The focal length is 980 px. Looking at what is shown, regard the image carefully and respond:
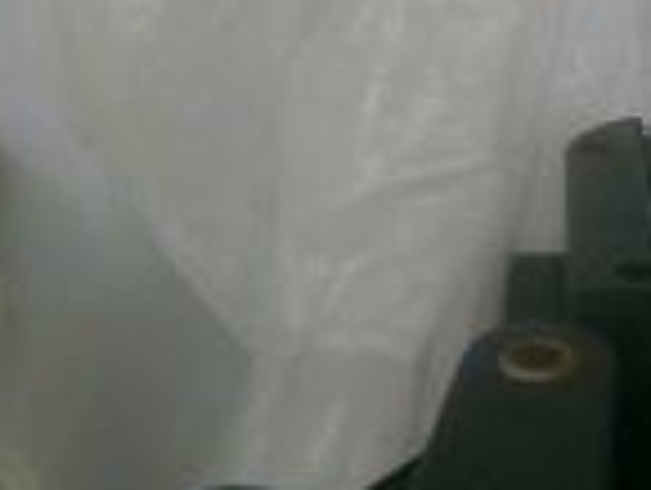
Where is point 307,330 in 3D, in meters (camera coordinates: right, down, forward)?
(-0.001, 0.009, 0.104)

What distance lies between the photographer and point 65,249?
0.447ft

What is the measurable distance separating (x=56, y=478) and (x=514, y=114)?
70 millimetres

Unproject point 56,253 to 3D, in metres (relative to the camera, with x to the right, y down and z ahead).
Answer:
(-0.033, 0.001, 0.137)

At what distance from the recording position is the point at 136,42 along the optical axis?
122 mm

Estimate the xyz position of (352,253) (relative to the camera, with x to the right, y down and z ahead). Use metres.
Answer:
(0.003, 0.001, 0.106)

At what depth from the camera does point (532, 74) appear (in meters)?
0.112

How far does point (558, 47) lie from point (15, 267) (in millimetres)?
75

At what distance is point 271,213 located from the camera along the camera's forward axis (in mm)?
111

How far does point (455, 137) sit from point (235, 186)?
0.082ft

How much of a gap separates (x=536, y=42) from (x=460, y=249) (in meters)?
0.028

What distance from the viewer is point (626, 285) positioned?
0.076 meters

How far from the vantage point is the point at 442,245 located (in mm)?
104

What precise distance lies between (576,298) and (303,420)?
35mm

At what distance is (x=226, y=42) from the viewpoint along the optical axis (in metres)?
0.120

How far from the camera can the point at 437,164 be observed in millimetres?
109

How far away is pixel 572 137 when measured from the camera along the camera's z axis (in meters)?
0.108
